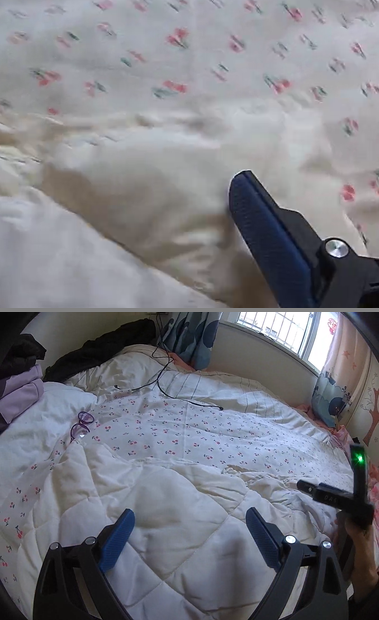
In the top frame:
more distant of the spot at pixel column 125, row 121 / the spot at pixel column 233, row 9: the spot at pixel column 233, row 9
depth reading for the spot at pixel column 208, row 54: 21.6 cm
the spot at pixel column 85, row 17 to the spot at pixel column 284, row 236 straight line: 19.4 cm
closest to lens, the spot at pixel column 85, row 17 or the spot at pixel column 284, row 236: the spot at pixel column 284, row 236
